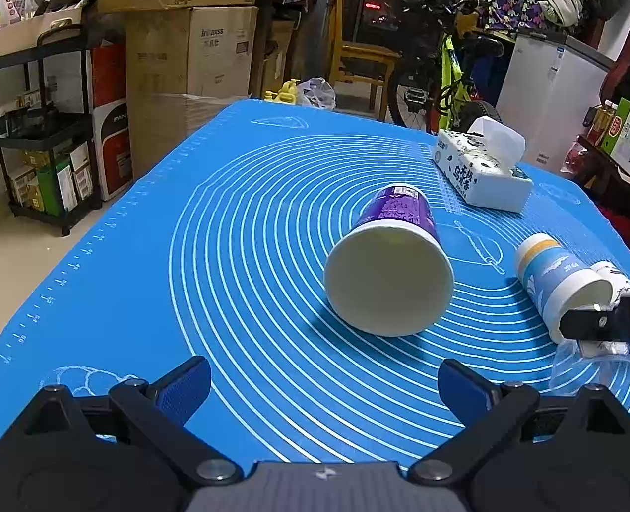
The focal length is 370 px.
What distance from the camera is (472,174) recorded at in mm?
408

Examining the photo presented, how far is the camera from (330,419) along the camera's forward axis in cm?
19.3

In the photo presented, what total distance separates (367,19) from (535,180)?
277.4cm

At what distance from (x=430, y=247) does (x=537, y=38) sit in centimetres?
177.2

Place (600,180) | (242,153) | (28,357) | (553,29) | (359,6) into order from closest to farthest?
(28,357), (242,153), (600,180), (553,29), (359,6)

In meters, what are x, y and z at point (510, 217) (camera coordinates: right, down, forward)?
(0.247, -0.051, 0.423)

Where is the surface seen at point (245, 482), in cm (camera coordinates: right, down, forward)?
(-1.2, 3.9, 5.4)

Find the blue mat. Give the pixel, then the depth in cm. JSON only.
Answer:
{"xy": [252, 256], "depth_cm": 29.3}

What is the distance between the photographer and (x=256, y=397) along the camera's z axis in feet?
0.650

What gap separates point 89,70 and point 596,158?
1.646 meters

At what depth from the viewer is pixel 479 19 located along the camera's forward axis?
1.808 metres

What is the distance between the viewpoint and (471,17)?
6.226 ft

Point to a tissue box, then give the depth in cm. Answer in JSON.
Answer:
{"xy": [482, 172], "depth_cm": 39.4}

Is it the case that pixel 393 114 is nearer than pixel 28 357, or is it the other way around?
pixel 28 357

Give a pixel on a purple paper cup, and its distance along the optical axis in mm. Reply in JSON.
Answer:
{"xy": [393, 266], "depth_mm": 217}

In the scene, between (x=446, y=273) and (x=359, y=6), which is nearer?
(x=446, y=273)

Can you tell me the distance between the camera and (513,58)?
1588 mm

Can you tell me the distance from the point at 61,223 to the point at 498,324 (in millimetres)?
1136

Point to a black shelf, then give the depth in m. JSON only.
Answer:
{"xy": [43, 132], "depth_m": 0.781}

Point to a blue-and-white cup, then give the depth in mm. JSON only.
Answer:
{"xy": [557, 281], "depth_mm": 246}

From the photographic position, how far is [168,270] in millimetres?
267

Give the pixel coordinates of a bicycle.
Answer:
(445, 78)

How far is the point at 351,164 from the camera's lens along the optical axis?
0.460 metres
